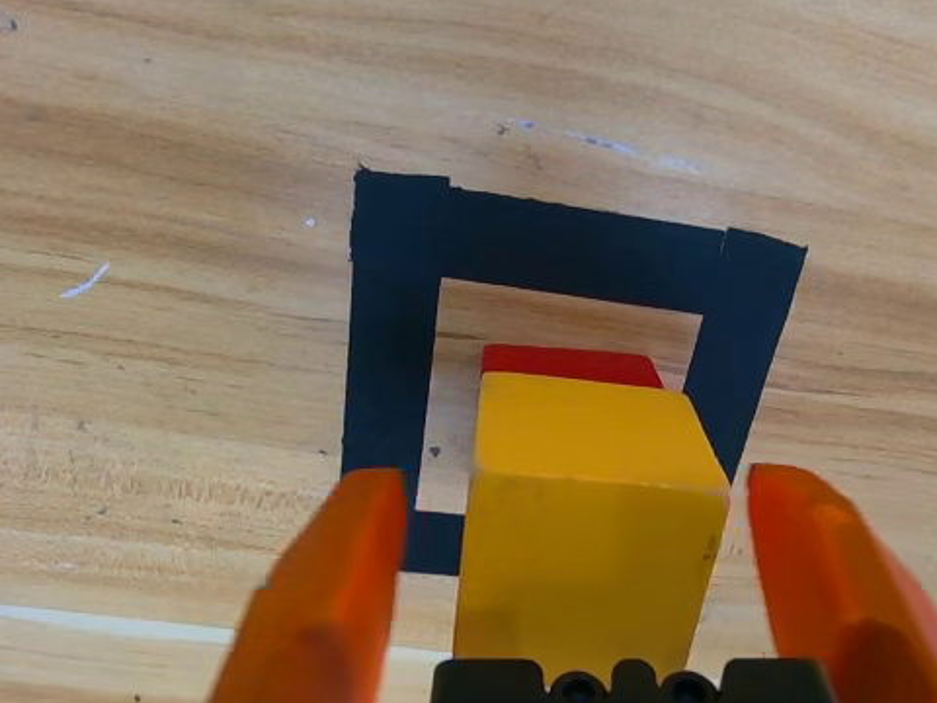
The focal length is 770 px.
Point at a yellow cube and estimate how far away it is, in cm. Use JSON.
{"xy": [586, 520], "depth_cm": 11.2}
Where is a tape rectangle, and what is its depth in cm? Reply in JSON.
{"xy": [381, 317], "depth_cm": 17.8}
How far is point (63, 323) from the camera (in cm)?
17.5
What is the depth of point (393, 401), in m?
0.188
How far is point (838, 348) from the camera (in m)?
0.187
